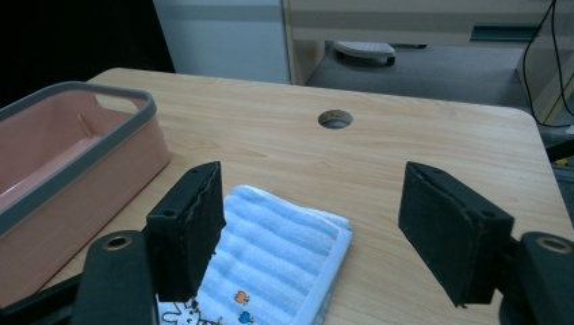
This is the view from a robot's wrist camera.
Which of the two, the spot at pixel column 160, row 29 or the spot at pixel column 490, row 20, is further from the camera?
spot at pixel column 160, row 29
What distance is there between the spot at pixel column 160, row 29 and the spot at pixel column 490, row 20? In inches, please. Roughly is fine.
57
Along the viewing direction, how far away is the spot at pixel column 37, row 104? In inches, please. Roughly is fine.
15
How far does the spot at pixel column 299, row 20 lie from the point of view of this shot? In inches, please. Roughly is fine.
54
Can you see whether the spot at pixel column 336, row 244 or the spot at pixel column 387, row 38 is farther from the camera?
spot at pixel column 387, row 38
